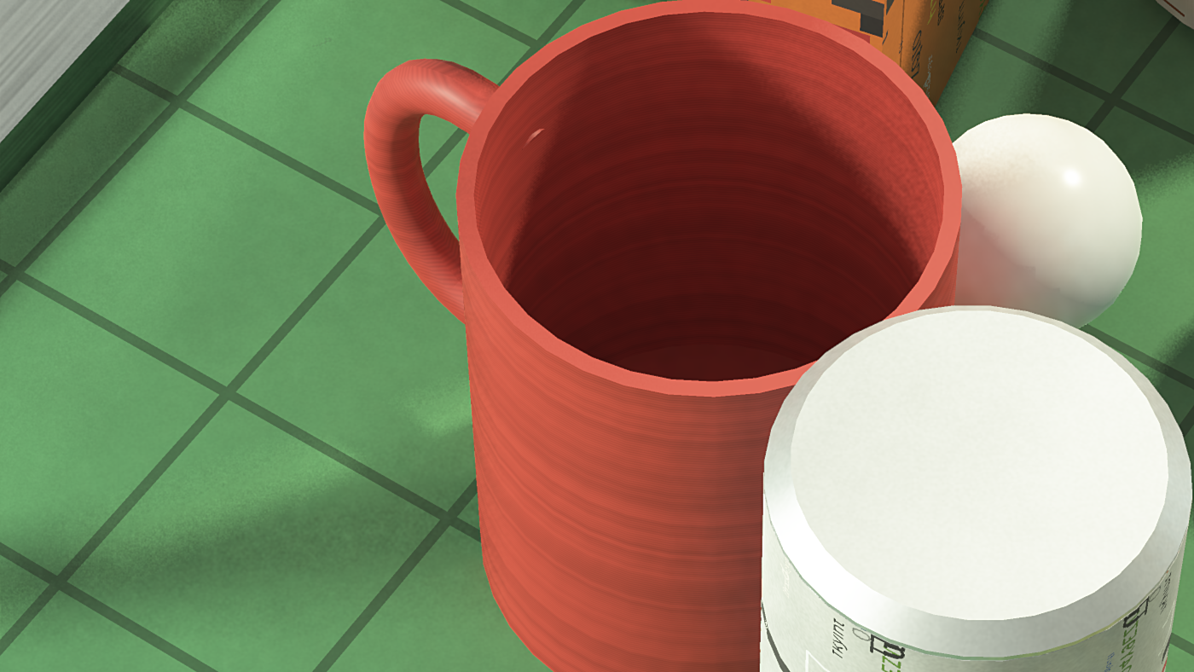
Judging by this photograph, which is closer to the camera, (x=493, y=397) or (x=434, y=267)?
(x=493, y=397)

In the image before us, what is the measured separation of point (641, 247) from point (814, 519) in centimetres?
14.8

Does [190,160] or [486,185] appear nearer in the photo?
[486,185]

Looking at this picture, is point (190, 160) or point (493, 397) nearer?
point (493, 397)

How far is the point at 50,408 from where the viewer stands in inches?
32.98

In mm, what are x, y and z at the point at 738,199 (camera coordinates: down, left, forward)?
(-25, -26, 802)

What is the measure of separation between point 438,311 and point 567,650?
8.9cm

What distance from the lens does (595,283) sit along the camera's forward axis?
32.05 inches

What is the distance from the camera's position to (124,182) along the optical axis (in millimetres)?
870

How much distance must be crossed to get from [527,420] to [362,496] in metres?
0.091

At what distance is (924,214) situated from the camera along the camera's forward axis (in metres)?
0.762

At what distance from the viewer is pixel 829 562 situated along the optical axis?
0.669 metres

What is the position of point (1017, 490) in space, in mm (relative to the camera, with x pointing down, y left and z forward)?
(24, -64, 675)

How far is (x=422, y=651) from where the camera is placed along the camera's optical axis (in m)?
0.804

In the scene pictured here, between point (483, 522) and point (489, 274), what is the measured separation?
0.270 ft

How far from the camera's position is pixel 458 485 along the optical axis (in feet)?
2.708

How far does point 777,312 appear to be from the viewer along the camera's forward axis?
827mm

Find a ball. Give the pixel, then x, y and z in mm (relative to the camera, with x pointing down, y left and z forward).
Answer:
[1044,219], at (-21, -82, 811)
